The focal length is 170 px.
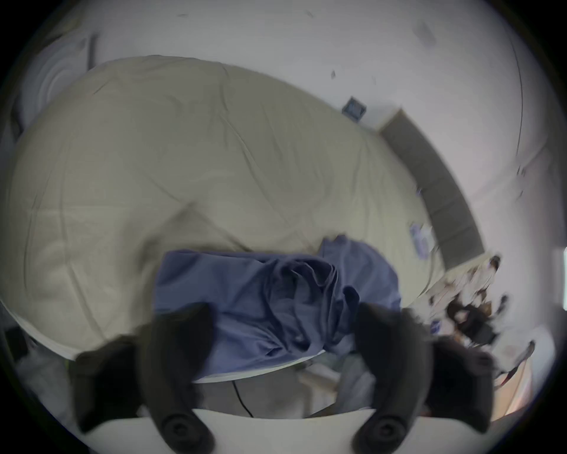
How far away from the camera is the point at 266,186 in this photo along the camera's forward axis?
30.6cm

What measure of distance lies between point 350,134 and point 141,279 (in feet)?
3.723

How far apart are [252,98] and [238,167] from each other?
1.216 feet

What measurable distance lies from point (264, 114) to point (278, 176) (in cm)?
26.5

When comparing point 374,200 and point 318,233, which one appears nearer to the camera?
point 318,233

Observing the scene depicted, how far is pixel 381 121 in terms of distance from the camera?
1.023 metres

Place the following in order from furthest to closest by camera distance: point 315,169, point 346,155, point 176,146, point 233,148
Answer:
1. point 346,155
2. point 315,169
3. point 233,148
4. point 176,146

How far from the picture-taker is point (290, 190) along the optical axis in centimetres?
33.8

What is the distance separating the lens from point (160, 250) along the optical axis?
0.550 feet

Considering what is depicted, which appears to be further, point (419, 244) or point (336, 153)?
point (419, 244)

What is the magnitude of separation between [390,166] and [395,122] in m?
0.437

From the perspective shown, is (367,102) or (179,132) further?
(367,102)

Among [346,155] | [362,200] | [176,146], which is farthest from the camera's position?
[346,155]

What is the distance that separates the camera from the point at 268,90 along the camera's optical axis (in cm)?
58.0

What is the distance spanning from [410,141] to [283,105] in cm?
101.9

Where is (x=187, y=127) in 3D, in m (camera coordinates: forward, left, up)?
(0.261, 0.193, 0.201)

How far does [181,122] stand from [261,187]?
0.732 ft

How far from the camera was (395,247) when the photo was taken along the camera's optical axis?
0.544 m

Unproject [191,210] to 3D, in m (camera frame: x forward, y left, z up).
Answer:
(0.211, 0.127, 0.023)

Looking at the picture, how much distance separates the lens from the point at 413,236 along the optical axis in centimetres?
73.7

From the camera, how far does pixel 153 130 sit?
0.216 m

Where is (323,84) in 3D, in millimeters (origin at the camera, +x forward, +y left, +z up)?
(796, -253, 918)

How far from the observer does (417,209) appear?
875mm
